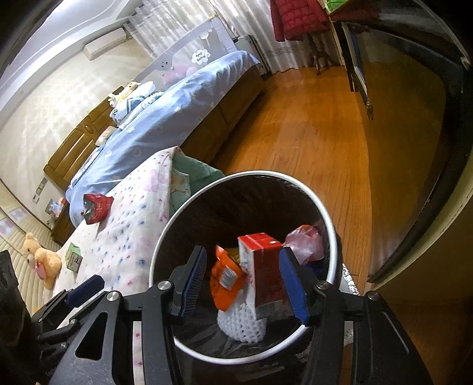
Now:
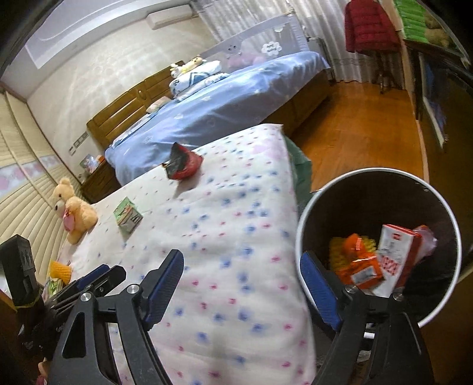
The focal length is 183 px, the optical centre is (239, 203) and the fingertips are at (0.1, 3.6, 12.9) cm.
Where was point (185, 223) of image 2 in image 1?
[98, 259]
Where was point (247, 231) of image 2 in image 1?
[118, 262]
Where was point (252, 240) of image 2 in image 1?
[120, 269]
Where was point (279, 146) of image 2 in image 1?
[160, 174]
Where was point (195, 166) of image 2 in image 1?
[104, 209]
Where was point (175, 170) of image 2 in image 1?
[90, 216]
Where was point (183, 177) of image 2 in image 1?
[98, 220]
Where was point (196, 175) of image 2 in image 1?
[107, 216]
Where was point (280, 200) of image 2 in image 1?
[143, 231]
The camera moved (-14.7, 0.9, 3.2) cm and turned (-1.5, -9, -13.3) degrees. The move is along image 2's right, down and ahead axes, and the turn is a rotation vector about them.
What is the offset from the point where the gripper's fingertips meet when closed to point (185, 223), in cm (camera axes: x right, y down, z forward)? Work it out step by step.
Same point in image 1: (98, 259)
Lens distortion: too large to triangulate
Depth by eye ≈ 24.1 cm
Right of the camera ≈ -7.4 cm
Down from the camera ≈ 2.7 cm
Offset = (right, down, depth) - fingertips = (-7.4, 2.7, 24.1) - (0.1, 3.6, 12.9) = (-7.5, -0.9, 11.2) cm
Between the fingers? no
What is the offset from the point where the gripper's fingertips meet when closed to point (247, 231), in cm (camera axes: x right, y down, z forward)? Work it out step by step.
Same point in image 1: (118, 262)
Lens distortion: too large to triangulate
Depth by eye ≈ 18.6 cm
Right of the camera = (x - centre x) * depth / focal length = (247 - 239) * 18.6 / 183 = 0.8 cm
Down from the camera = (y - centre y) * depth / focal length = (231 - 203) * 18.6 / 183 = 2.8 cm
Offset = (right, down, depth) - fingertips = (0.8, 2.8, 18.6) - (0.1, 3.6, 12.9) = (0.7, -0.8, 5.7) cm
Between the fingers? no
